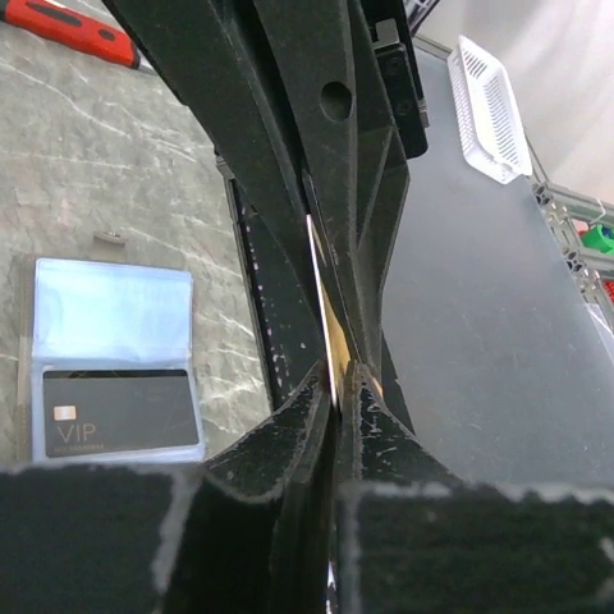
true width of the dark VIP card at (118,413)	5.1 cm.
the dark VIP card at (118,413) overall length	8.4 cm.
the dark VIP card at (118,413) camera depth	33.0 cm.
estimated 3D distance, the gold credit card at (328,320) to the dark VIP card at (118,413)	23.0 cm.
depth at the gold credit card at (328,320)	15.5 cm.
